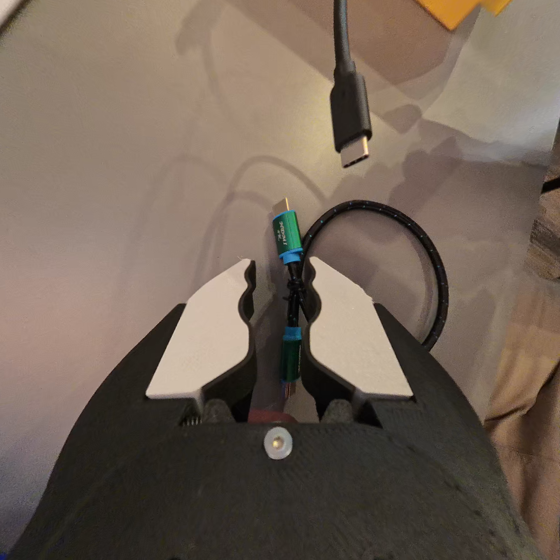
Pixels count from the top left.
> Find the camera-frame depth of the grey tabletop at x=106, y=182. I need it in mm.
~140 millimetres
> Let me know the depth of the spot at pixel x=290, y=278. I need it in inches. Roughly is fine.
~6 inches
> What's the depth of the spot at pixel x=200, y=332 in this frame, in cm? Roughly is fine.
~8 centimetres
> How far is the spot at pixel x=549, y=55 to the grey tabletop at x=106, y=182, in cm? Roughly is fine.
~45 centimetres
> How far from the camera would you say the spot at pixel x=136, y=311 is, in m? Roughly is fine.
~0.14 metres
